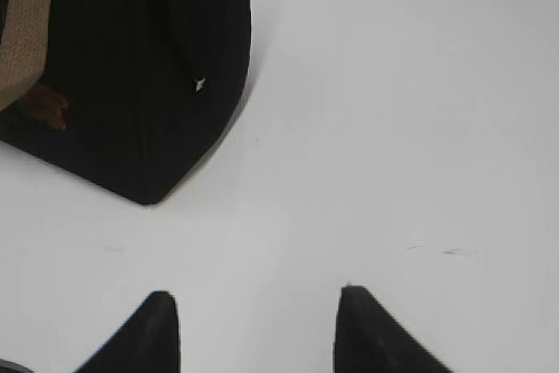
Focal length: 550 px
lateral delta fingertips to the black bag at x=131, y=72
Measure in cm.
7 left
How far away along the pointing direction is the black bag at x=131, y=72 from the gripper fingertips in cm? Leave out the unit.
23
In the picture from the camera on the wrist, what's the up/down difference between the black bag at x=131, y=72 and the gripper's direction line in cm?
2 up
